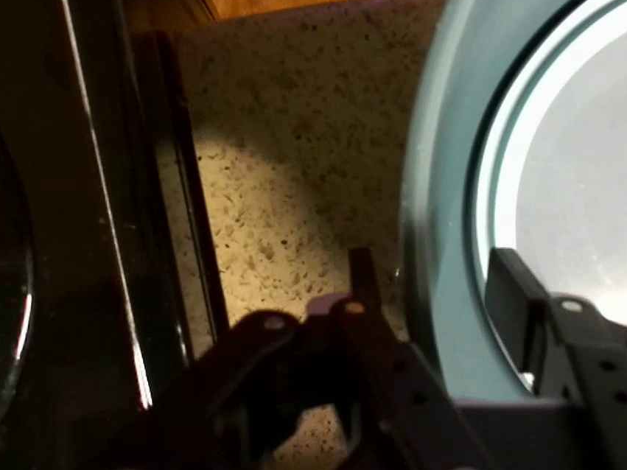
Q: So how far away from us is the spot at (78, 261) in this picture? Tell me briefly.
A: I'd estimate 20.2 cm.
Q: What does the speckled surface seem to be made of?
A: Stone or a stone-like material
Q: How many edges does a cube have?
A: Twelve edges
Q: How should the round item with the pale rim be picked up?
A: Grip it gently by the rim and keep it level in case something is inside.
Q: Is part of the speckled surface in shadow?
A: Yes, part of it is.
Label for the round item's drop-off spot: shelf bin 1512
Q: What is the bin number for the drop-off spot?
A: 1512
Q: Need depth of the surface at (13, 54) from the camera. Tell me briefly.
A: Somewhere near 19.7 cm.
